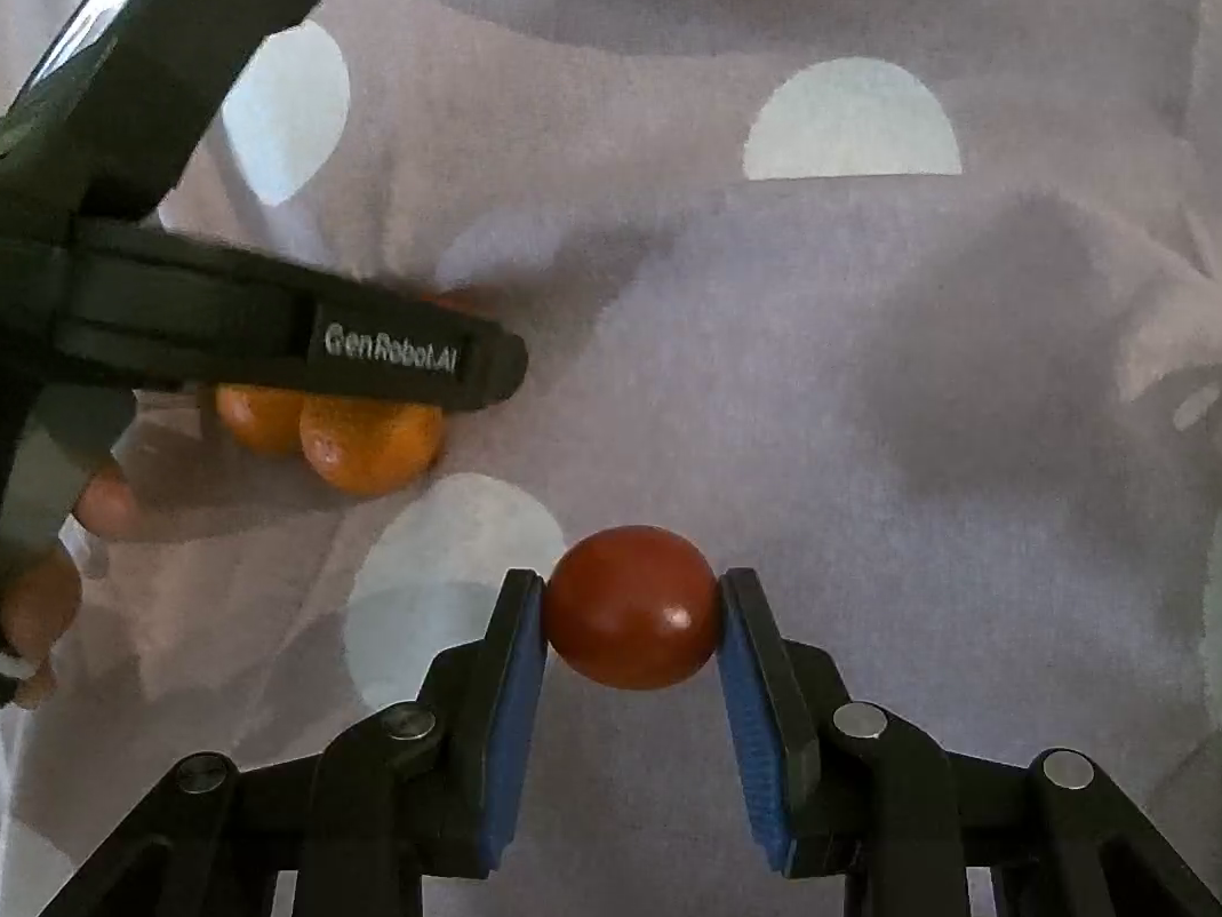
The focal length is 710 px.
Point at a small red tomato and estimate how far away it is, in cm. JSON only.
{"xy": [631, 601], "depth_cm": 11.1}
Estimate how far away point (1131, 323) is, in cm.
11.7
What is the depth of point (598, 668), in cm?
11.2
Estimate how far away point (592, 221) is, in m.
0.198
